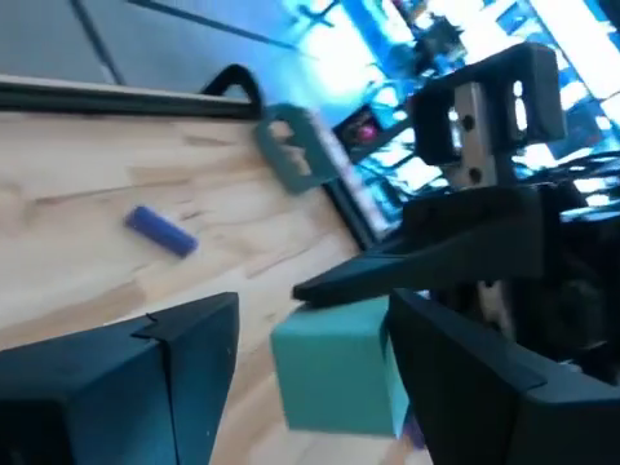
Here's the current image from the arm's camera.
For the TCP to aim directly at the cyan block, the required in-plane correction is 0.8 centimetres to the right and 2.1 centimetres down.
